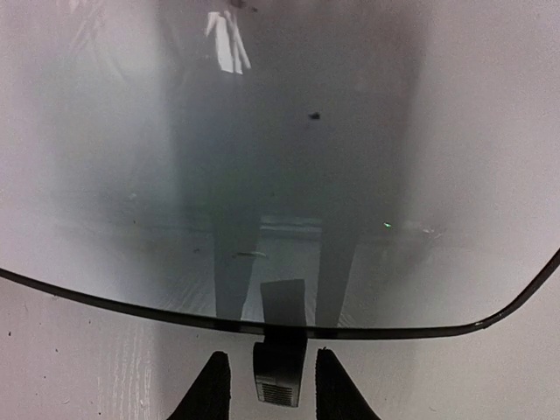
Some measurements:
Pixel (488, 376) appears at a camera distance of 10.2 cm.
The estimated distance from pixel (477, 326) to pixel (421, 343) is 2.8 cm.
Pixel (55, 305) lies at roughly 10.5 cm from the camera.
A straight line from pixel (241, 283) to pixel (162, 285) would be 2.8 cm long.
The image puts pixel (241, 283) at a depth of 9.6 cm.
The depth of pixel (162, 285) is 9.6 cm.
